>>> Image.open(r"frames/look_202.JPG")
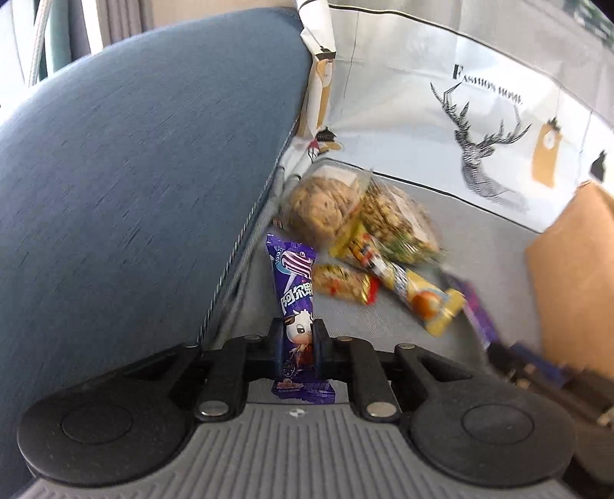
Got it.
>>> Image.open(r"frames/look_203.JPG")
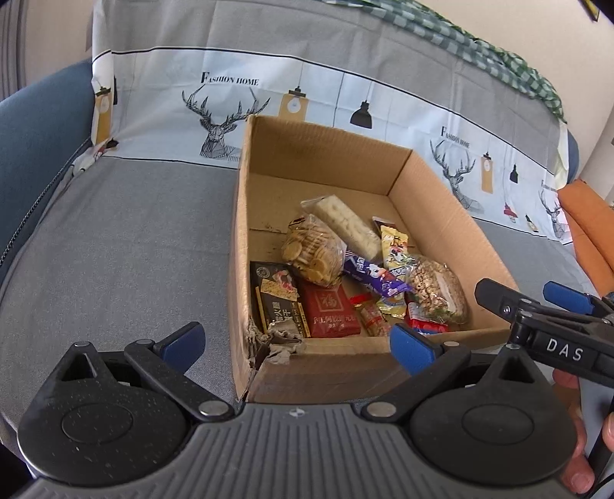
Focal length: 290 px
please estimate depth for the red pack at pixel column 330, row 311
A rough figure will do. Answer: Around 285 mm.
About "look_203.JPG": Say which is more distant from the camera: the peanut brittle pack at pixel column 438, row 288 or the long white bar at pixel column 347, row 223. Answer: The long white bar.
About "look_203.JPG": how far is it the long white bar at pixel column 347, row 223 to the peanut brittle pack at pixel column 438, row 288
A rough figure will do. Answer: Around 142 mm.
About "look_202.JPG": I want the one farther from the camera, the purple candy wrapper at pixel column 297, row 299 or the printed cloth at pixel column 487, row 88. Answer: The printed cloth.
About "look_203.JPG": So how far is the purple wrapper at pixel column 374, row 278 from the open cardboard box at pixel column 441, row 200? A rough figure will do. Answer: Around 182 mm.
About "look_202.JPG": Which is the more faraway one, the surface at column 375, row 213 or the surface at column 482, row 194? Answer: The surface at column 482, row 194.
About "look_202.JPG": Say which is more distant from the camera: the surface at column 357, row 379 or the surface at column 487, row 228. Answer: The surface at column 487, row 228.
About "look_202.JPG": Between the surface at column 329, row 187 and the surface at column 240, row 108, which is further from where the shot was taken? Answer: The surface at column 329, row 187.
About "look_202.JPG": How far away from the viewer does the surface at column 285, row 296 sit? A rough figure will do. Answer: Around 150 mm.
